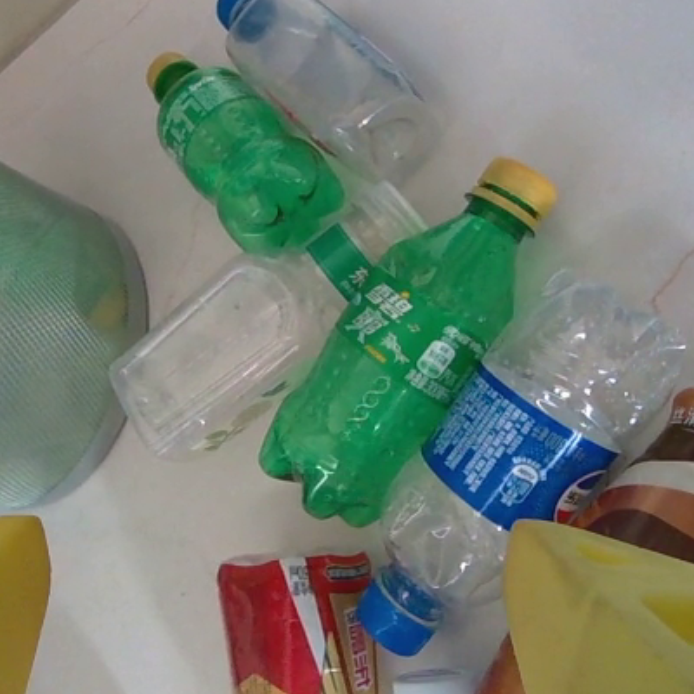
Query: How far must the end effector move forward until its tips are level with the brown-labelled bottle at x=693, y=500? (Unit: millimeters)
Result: 89 mm
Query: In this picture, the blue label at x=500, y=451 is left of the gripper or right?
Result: Right
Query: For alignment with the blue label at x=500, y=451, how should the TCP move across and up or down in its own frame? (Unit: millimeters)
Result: Right by 76 mm, then down by 74 mm
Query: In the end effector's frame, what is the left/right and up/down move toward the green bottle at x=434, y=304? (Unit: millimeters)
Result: Right by 60 mm, then down by 41 mm
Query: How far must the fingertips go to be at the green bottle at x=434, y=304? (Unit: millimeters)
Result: 176 mm
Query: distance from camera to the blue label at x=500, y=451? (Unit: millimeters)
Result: 229 mm
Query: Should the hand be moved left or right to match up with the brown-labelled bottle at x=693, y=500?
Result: Right
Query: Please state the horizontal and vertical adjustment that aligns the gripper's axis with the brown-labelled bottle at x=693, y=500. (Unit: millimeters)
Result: Right by 126 mm, then down by 71 mm
